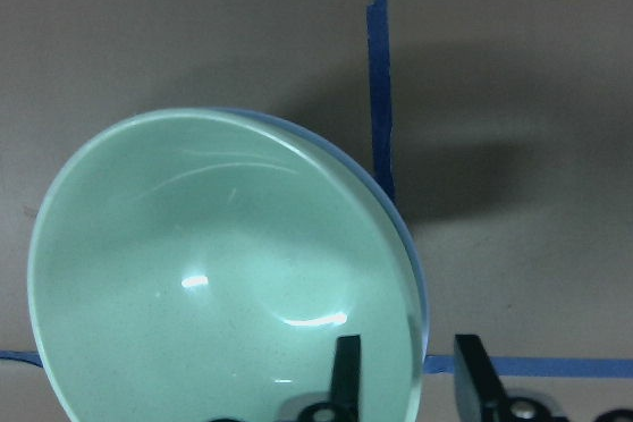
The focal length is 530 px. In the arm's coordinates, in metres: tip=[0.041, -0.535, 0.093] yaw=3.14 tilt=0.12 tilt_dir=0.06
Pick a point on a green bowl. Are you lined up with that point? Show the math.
Green bowl: at (210, 244)
Going straight down, the gripper lands at: (408, 347)
Error right in the image ≈ -0.095 m
Error up in the image ≈ 0.019 m
Image right, in the arm's axes = (cos(yaw), sin(yaw)) = (cos(3.14), sin(3.14)) = (-1.000, 0.002)
Image up, in the arm's axes = (-sin(yaw), cos(yaw)) = (-0.002, -1.000)
Move = error right × image right + error up × image up = -0.095 × (-1.000, 0.002) + 0.019 × (-0.002, -1.000) = (0.095, -0.019) m
Goal = tip + move = (0.041, -0.535) + (0.095, -0.019) = (0.136, -0.554) m
Length of the move = √(0.095² + (-0.019)²) = 0.097 m
Lined up (within 0.02 m)? 0.097 ≥ 0.02, so no
